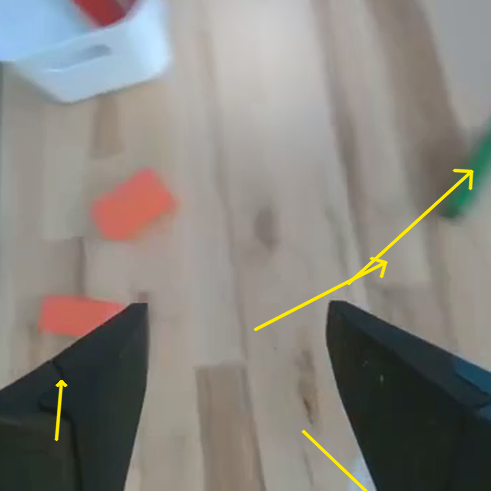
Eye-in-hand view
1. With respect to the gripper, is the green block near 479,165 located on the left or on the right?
right
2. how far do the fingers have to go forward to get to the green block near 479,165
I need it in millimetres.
211 millimetres
